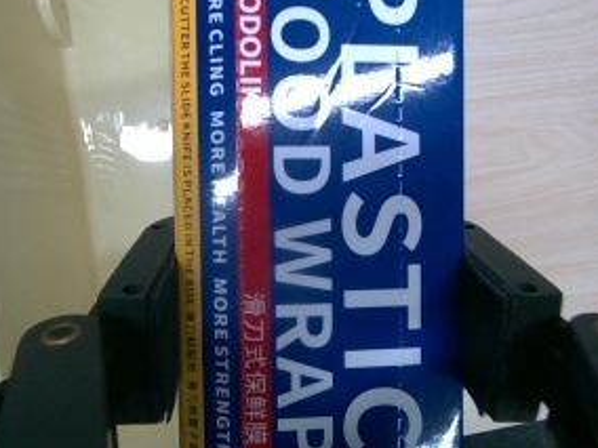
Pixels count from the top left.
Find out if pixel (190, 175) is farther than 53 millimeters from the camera Yes
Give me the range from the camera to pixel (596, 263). The camera is 428 millimeters from pixel (596, 263).
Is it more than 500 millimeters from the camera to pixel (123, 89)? No
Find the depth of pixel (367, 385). Close to 83 millimeters.
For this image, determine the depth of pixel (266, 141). 80 millimeters.
